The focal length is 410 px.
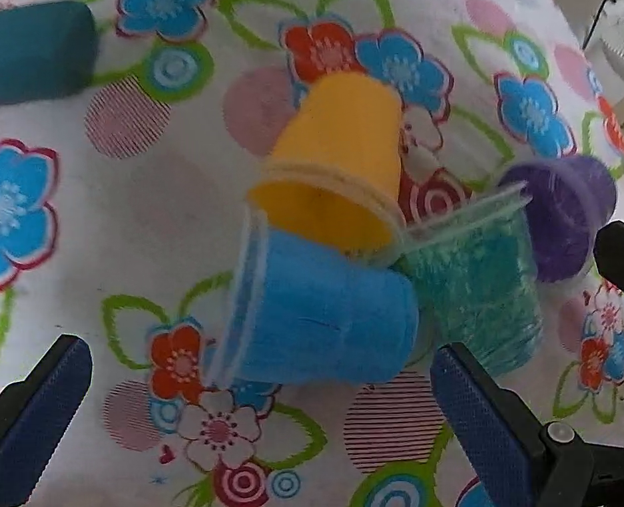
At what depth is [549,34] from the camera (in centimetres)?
30.0

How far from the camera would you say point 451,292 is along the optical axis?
6.83 inches

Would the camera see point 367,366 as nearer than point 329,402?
Yes

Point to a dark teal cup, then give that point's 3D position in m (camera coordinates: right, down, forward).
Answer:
[15,55], at (-0.165, -0.111, 0.166)

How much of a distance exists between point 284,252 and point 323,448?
114mm

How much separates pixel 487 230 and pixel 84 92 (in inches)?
9.52

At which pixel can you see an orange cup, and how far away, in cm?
(339, 157), 15.7 cm

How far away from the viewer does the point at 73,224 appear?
19.7cm

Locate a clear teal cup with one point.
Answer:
(475, 285)

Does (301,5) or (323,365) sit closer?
(323,365)

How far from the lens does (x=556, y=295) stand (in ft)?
0.778

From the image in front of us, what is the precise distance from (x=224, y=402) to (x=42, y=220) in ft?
0.468

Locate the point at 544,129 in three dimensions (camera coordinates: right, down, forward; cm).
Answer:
(18.1, -8.9, 26.7)

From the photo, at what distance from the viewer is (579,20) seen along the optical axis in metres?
0.681

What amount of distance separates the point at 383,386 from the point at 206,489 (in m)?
0.106

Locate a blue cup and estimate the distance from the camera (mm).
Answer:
[321,323], 146 mm

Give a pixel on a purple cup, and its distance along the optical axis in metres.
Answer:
(561, 217), 0.182 metres

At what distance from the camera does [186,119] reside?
221 mm

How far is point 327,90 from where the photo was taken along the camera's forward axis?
186 millimetres

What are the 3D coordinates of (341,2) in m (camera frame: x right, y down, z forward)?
(0.027, -0.183, 0.262)

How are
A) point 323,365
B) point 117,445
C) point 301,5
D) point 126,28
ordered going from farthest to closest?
point 301,5 → point 126,28 → point 117,445 → point 323,365

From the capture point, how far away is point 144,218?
0.673 ft
